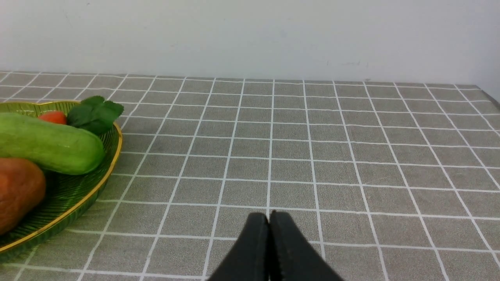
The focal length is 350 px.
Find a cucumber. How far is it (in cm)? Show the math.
Location: (63, 147)
Edges: (43, 168), (55, 123)
Size in pixels = sqrt((55 - 43)**2 + (168 - 123)**2) = 47 px
Physical size ~ 4.5 cm
Depth = focal length * physical size / size in pixels = 350 * 4.5 / 47 = 33.5 cm
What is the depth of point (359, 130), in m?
0.455
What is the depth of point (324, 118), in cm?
48.0
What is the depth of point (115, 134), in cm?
38.8
